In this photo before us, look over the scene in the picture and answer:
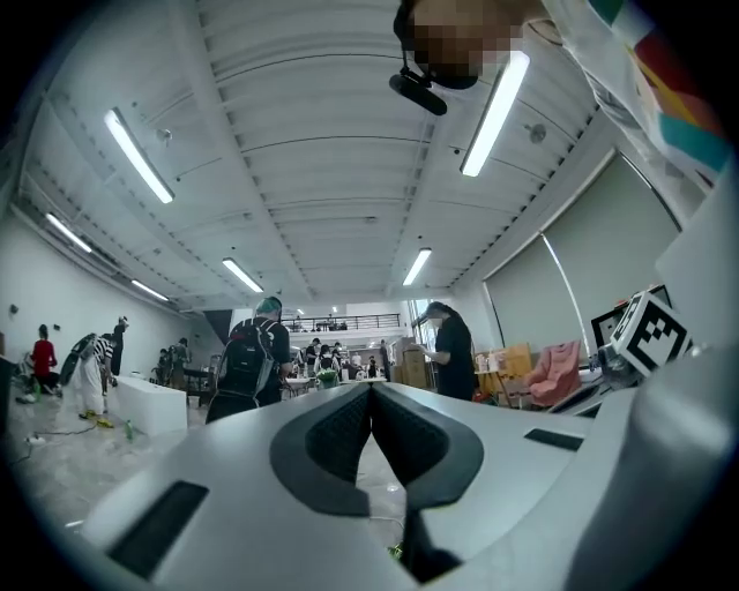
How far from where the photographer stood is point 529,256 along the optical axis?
7.831ft

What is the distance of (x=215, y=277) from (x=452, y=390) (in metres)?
4.580

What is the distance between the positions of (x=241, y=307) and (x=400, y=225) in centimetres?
419.7

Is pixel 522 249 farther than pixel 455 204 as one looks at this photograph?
Yes

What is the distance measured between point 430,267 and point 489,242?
4.280 feet

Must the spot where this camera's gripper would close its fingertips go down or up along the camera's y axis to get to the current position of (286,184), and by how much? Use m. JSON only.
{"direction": "up", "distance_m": 1.320}

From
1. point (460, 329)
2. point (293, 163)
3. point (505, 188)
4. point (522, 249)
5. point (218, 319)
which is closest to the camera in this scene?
point (460, 329)

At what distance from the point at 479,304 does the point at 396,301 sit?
6.774 feet

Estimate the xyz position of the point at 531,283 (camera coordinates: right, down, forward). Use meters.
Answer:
(2.870, -0.257, 2.420)

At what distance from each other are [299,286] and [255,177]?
2.477m

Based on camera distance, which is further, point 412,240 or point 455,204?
point 412,240

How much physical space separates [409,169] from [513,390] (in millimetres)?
3531

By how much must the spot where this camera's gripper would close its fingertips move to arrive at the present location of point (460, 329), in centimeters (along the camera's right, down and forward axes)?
(67.3, 18.4, 109.8)

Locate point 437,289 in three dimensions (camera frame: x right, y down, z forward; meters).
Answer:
(1.895, -0.243, 4.672)

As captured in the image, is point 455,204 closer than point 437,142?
No

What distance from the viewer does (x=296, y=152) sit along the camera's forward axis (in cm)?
132.8

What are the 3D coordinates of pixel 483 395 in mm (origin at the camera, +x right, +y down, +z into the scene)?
(1608, 1376, 2016)

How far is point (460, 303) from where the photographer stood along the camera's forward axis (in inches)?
172.82

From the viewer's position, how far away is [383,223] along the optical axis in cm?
238.1

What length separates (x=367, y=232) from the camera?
2536 mm

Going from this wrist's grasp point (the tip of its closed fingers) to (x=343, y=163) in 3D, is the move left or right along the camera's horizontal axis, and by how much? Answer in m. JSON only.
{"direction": "left", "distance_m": 0.266}

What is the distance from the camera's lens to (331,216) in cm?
217.2

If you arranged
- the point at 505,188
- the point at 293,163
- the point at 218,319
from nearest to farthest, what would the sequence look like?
the point at 293,163
the point at 505,188
the point at 218,319

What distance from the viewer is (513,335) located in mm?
2924

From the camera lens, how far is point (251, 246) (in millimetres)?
2474

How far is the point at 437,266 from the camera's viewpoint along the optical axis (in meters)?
3.646

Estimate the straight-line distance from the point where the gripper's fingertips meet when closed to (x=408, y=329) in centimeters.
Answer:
496.5
